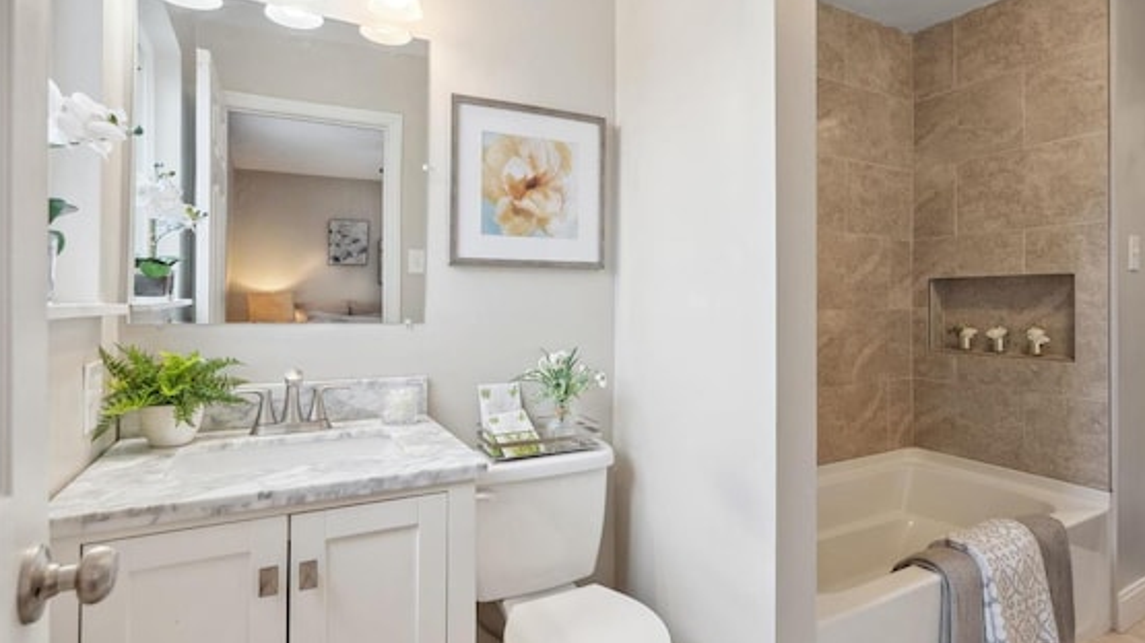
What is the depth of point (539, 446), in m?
1.74
